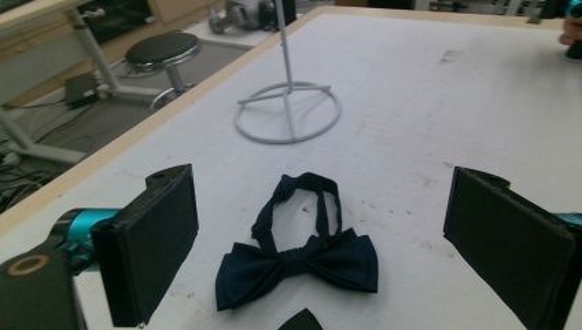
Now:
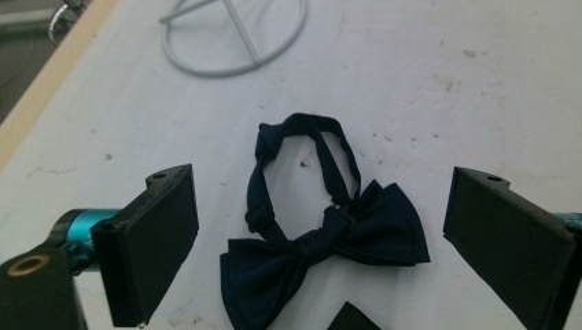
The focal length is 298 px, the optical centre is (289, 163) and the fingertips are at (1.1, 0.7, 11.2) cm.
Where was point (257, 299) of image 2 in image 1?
[240, 283]
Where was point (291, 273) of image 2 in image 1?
[270, 272]
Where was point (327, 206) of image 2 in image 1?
[311, 235]
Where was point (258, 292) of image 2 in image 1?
[242, 280]
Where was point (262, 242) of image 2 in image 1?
[258, 249]
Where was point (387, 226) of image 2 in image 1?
[351, 257]
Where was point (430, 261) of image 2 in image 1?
[377, 293]
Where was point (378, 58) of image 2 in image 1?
[380, 154]
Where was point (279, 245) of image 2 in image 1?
[268, 251]
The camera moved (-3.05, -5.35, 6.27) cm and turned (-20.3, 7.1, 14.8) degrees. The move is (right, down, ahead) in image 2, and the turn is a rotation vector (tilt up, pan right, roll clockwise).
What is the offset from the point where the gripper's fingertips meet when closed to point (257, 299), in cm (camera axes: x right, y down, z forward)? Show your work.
Match in image 1: (240, 283)
Lens distortion: small
Without the rotation = (240, 283) rotated by (20.3, -7.1, -14.8) degrees = (224, 186)
Parallax in y = 186 − 299 = -113 px
Pixels from centre = 186 − 163 = 23 px
Depth = (focal length × move down − pixels from centre × move ahead) ÷ parallax = (298 × (-5.35) − 23 × 6.27) ÷ (-113) = (-1594.3 − 144.21) ÷ (-113) = -1738.51 ÷ (-113) = 15.4 cm
Right of the camera = (x − centre x) × depth ÷ focal length = (257 − 289) × 15.4 ÷ 298 = -1.7 cm
Down from the camera = (y − centre y) × depth ÷ focal length = (299 − 163) × 15.4 ÷ 298 = 7.0 cm
Offset = (right, down, depth) − fingertips = (-1.7, 7.0, 15.4) − (1.1, 0.7, 11.2) = (-2.8, 6.3, 4.2) cm
Between the fingers? no
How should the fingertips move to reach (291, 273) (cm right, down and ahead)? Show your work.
Match in image 1: (270, 272)
Lens distortion: small
Without the rotation = (270, 272) rotated by (20.3, -7.1, -14.8) degrees = (249, 169)
Parallax in y = 169 − 273 = -104 px
Pixels from centre = 169 − 163 = 6 px
Depth = (focal length × move down − pixels from centre × move ahead) ÷ parallax = (298 × (-5.35) − 6 × 6.27) ÷ (-104) = (-1594.3 − 37.62) ÷ (-104) = -1631.92 ÷ (-104) = 15.7 cm
Right of the camera = (x − centre x) × depth ÷ focal length = (291 − 289) × 15.7 ÷ 298 = 0.1 cm
Down from the camera = (y − centre y) × depth ÷ focal length = (273 − 163) × 15.7 ÷ 298 = 5.8 cm
Offset = (right, down, depth) − fingertips = (0.1, 5.8, 15.7) − (1.1, 0.7, 11.2) = (-1.0, 5.1, 4.5) cm
Between the fingers? no
